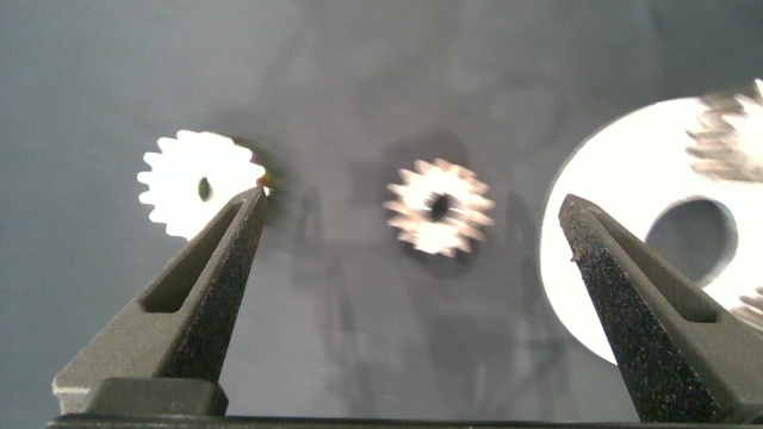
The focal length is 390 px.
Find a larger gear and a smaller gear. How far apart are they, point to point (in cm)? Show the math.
Larger gear: at (196, 180), depth ≈ 17.4 cm
Smaller gear: at (440, 205), depth ≈ 18.2 cm
Gap in the image plane ≈ 11.2 cm
Depth gap = 18.2 - 17.4 = 0.8 cm
Straight-line distance = √(gap in the image plane² + depth gap²) = √(11.2² + 0.8²) = 11.2 cm
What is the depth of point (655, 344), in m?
0.079
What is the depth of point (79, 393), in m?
0.061
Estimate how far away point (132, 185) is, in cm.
20.4
